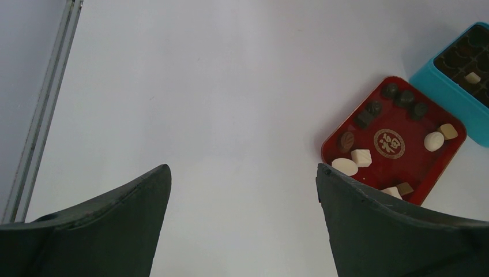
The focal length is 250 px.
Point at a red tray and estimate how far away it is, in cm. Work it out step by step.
Location: (414, 165)
Edge pixels: (352, 113), (441, 173)
Size in pixels = sqrt((441 - 352)^2 + (173 - 113)^2) = 107 px
Actual size: about 17.2 cm
Depth = focal length * actual size / size in pixels = 250 * 17.2 / 107 = 40.2 cm
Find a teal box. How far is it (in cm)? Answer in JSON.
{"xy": [445, 79], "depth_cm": 41.8}
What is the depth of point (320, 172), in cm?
14.1
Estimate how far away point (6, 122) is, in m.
0.394
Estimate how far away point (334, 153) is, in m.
0.406
